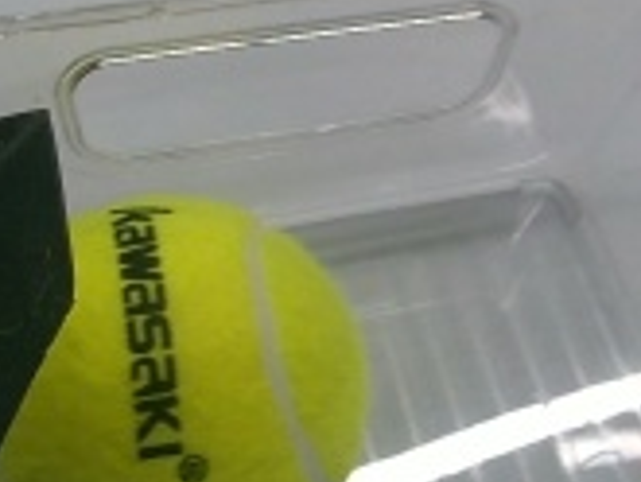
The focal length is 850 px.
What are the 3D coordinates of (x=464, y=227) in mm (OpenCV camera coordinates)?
(36, -3, 210)

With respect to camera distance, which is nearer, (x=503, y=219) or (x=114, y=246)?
(x=114, y=246)

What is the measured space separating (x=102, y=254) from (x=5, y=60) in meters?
0.038

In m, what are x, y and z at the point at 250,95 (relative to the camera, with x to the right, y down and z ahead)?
(-0.018, -0.039, 0.225)

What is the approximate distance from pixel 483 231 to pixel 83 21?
0.365ft

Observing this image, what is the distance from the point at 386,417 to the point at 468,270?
43 millimetres

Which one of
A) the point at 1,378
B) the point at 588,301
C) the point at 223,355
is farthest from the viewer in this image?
the point at 588,301

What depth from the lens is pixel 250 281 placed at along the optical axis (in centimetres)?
13.3

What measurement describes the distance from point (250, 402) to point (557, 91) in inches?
5.76

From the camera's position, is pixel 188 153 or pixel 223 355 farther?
pixel 188 153

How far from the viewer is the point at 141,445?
0.125m

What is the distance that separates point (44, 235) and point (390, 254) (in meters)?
0.119

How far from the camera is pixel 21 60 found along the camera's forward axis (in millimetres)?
142

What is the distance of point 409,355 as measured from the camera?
0.192m

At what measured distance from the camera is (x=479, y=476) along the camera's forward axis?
180 mm

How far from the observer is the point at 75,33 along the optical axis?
0.458 ft

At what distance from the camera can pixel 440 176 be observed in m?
0.216

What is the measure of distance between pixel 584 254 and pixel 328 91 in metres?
0.080

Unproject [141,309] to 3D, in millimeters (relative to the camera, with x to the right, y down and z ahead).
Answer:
(-26, 10, 125)

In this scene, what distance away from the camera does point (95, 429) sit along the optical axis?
124 millimetres

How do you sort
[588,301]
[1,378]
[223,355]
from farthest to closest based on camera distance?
[588,301]
[223,355]
[1,378]

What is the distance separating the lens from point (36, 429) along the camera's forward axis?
12.2 centimetres
